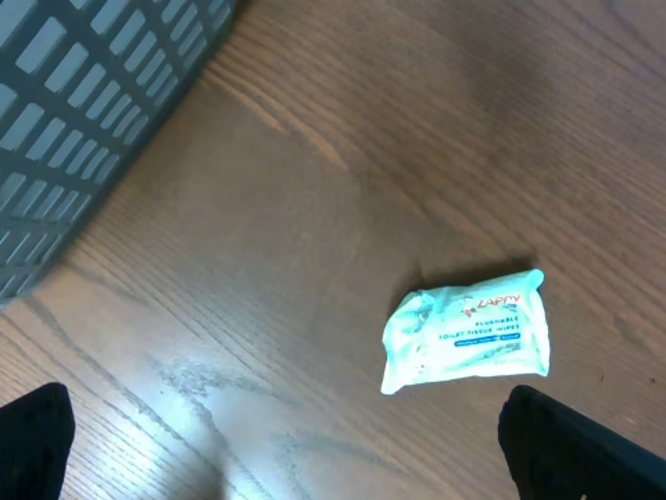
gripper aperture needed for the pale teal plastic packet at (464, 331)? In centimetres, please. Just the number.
6.5
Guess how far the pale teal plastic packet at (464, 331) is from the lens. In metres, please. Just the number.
0.337
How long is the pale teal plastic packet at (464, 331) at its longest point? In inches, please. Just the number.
4.7
